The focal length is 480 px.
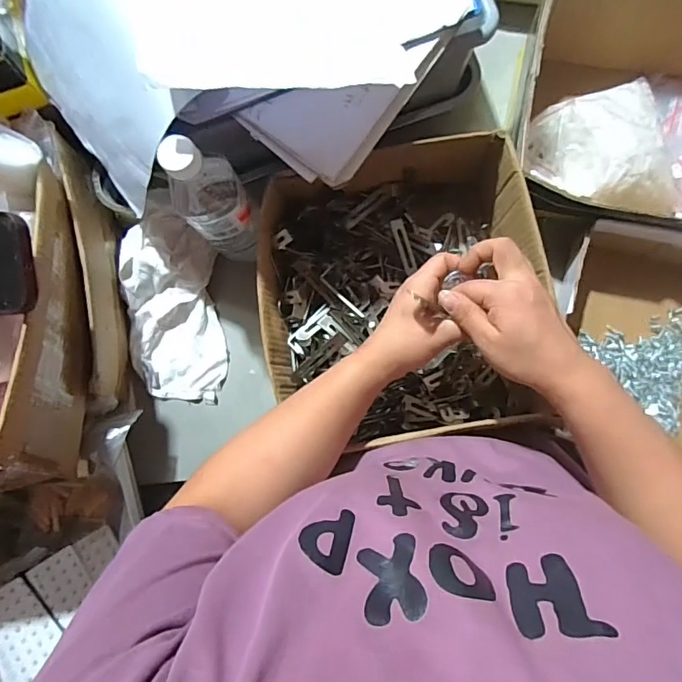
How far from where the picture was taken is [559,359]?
356mm

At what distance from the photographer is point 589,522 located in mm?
276

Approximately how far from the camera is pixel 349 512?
28.4 centimetres

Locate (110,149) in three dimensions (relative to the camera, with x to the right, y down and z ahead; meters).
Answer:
(-0.233, -0.194, 0.482)

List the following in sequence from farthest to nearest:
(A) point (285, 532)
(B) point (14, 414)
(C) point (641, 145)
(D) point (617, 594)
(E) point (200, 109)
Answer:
1. (C) point (641, 145)
2. (E) point (200, 109)
3. (B) point (14, 414)
4. (A) point (285, 532)
5. (D) point (617, 594)

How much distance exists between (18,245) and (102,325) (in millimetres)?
146

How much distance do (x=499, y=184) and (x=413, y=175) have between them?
97 millimetres

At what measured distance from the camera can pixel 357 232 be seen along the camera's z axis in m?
0.566

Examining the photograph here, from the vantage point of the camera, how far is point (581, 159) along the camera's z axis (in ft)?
1.717

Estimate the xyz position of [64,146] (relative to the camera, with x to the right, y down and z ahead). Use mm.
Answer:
(-298, -210, 513)

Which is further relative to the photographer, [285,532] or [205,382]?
[205,382]

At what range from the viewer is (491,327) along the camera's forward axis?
1.226 feet

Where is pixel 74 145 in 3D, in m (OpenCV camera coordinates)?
(-0.299, -0.220, 0.534)

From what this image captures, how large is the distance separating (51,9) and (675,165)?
670 mm

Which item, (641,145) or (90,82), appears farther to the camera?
(641,145)

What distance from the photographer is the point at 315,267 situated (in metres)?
0.551

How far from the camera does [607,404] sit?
1.161ft

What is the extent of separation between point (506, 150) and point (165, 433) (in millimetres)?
509

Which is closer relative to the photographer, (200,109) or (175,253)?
(200,109)

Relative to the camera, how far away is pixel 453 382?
1.718 ft

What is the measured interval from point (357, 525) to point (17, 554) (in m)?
0.433

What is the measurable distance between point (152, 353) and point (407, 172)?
1.238 ft

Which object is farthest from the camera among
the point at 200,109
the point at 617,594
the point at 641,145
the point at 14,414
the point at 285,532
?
the point at 641,145
